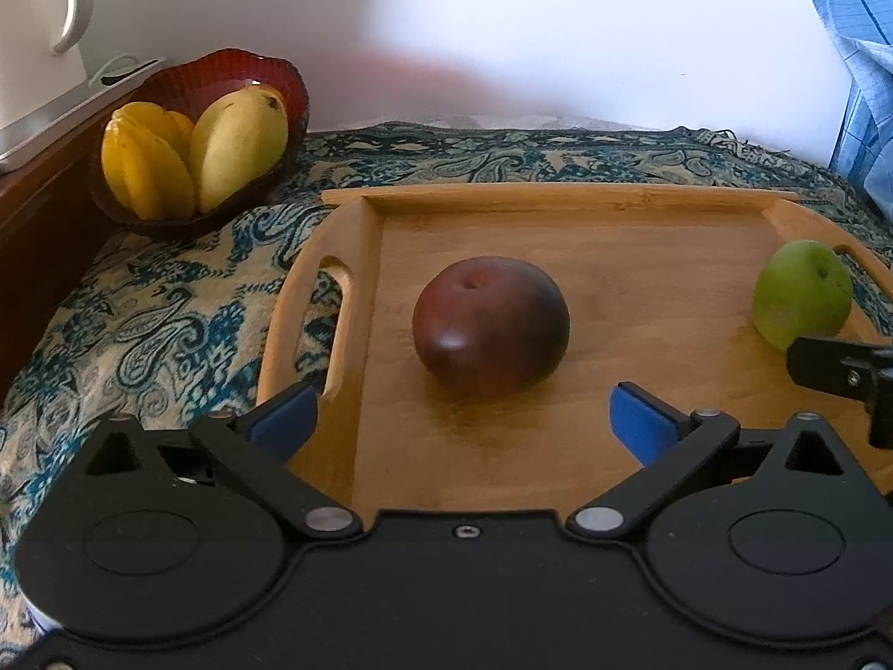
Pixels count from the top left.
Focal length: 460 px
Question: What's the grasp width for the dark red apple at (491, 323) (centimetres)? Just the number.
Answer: 6.4

